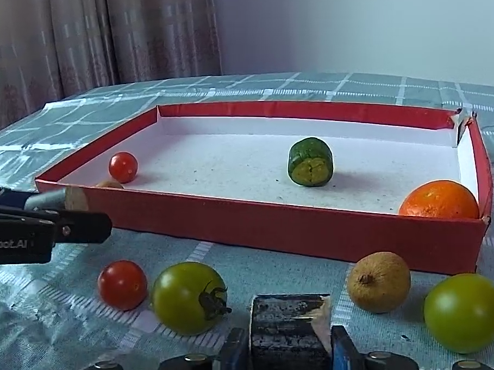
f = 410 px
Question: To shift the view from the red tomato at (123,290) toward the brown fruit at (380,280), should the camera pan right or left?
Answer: Right.

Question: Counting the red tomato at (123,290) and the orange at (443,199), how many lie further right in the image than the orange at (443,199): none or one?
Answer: None.

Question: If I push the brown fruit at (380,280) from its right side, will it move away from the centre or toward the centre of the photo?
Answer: Toward the centre.

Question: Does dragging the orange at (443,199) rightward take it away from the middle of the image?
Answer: Yes.

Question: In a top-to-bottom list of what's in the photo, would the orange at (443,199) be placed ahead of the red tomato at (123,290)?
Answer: Yes.

